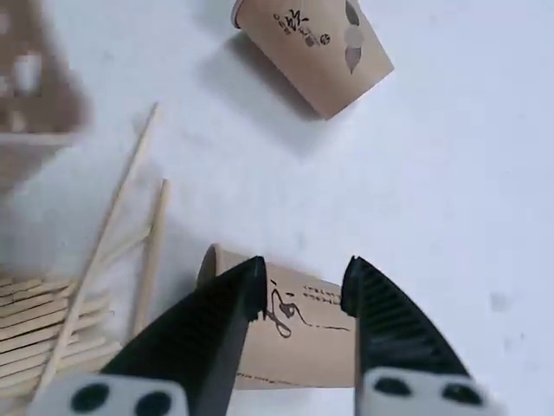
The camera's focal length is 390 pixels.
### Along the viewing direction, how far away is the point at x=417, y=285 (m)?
0.264 m

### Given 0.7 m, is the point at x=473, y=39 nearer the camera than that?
yes

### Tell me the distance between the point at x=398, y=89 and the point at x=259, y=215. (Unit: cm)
14.1 cm

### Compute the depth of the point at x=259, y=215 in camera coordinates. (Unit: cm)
24.9 cm

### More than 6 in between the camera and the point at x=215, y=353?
no

